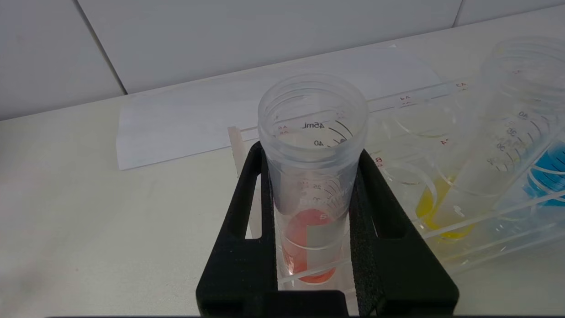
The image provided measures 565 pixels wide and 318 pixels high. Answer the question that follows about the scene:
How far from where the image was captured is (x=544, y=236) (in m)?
0.182

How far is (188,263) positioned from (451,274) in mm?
159

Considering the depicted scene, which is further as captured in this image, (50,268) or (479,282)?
(50,268)

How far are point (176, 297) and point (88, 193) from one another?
0.118 m

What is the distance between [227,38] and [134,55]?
93 mm

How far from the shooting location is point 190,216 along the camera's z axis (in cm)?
20.8

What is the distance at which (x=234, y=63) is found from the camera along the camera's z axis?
1.065ft

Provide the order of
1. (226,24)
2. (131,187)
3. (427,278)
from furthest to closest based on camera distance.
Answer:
(226,24), (131,187), (427,278)

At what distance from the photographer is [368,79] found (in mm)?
297

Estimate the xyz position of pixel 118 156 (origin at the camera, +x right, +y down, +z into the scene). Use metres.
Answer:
(-0.141, -0.002, 0.252)

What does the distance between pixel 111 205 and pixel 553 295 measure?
286mm

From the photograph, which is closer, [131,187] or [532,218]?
[532,218]

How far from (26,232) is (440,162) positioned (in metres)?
0.307

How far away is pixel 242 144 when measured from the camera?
0.815 ft

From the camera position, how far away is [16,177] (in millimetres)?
244

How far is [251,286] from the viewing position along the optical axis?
67mm

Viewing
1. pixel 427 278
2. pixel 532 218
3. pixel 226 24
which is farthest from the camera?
pixel 226 24

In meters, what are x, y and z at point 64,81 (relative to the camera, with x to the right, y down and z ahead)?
(-0.218, -0.077, 0.290)

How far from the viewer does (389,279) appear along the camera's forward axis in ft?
0.219

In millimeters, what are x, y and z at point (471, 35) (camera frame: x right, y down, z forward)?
(223, -146, 345)

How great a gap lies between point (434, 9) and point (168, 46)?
0.300 metres

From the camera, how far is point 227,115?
274mm

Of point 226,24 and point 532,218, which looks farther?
point 226,24
